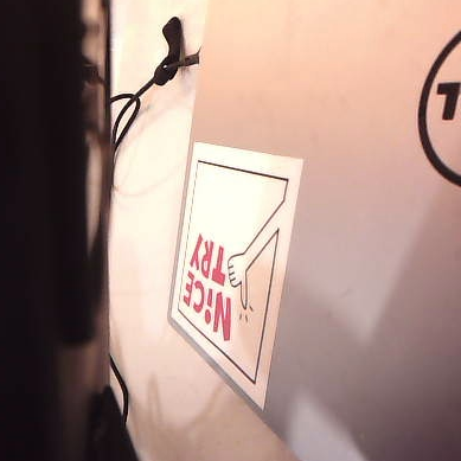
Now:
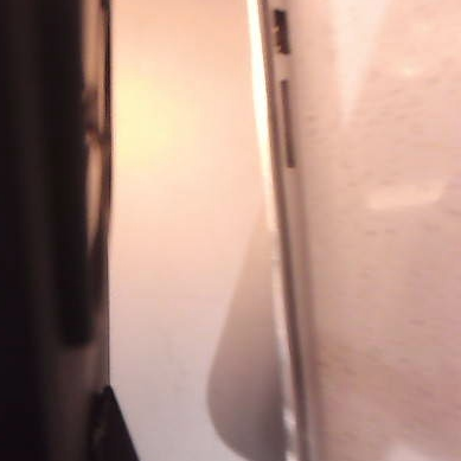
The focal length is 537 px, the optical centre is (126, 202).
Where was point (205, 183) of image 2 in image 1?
out of view
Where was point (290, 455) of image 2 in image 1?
out of view
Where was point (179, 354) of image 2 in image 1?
out of view
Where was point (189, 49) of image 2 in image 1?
out of view
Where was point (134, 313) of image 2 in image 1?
out of view
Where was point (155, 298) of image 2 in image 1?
out of view
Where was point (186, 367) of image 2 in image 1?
out of view
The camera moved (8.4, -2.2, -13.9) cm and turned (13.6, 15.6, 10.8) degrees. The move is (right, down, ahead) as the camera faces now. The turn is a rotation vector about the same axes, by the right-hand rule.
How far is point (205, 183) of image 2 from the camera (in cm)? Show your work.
In image 1: out of view, so can't triangulate
Depth by eye ≈ 17.2 cm
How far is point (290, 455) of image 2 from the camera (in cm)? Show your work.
In image 1: out of view, so can't triangulate
Depth by eye ≈ 14.4 cm
